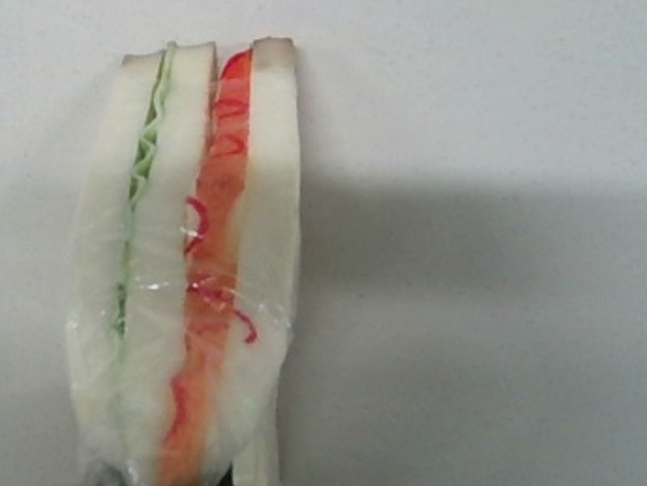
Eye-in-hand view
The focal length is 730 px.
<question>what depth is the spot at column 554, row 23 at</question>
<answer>The spot at column 554, row 23 sits about 20.5 cm away.</answer>
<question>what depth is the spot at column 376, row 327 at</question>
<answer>The spot at column 376, row 327 sits about 22.3 cm away.</answer>
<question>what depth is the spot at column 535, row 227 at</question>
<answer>The spot at column 535, row 227 sits about 21.9 cm away.</answer>
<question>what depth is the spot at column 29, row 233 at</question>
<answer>The spot at column 29, row 233 sits about 20.7 cm away.</answer>
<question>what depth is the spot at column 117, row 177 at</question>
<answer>The spot at column 117, row 177 sits about 15.8 cm away.</answer>
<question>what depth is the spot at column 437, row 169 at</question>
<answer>The spot at column 437, row 169 sits about 21.2 cm away.</answer>
